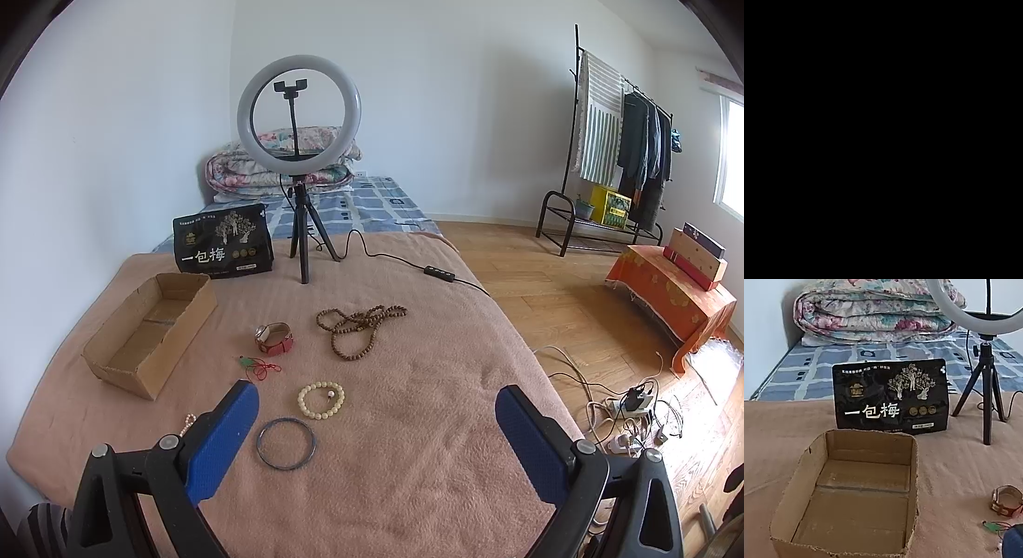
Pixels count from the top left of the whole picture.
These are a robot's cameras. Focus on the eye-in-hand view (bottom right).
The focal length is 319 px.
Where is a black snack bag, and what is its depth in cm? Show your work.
Location: (892, 403)
Edge pixels: (834, 402), (948, 396)
Apparent size = sqrt((948 - 834)^2 + (402 - 396)^2) = 114 px
Real size ≈ 23.7 cm
Distance from the camera = focal length * real size / apparent size = 319 * 23.7 / 114 = 66.3 cm
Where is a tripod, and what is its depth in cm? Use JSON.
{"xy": [987, 364], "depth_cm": 61.0}
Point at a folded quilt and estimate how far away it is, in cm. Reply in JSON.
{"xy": [877, 304], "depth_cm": 127.1}
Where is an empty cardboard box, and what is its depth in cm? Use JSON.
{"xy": [849, 504], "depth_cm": 48.0}
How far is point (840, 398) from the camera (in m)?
0.627
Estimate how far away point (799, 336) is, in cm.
151.2
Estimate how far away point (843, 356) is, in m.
1.194
